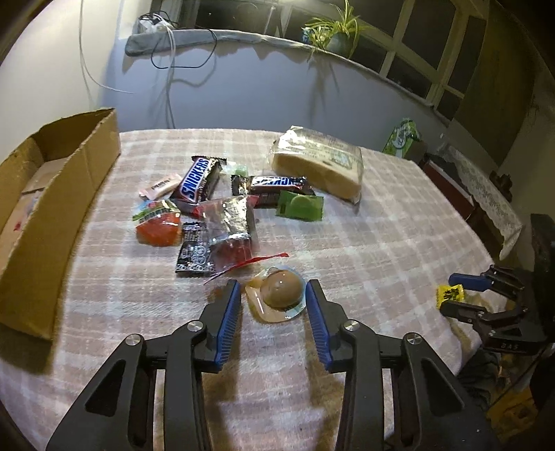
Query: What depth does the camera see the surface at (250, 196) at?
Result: 16.4 cm
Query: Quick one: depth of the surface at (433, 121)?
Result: 77.6 cm
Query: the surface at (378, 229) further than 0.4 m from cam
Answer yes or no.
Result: No
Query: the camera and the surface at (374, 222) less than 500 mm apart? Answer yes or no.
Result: Yes
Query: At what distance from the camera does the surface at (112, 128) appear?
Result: 17.4 cm
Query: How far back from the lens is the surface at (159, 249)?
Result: 14.6 cm
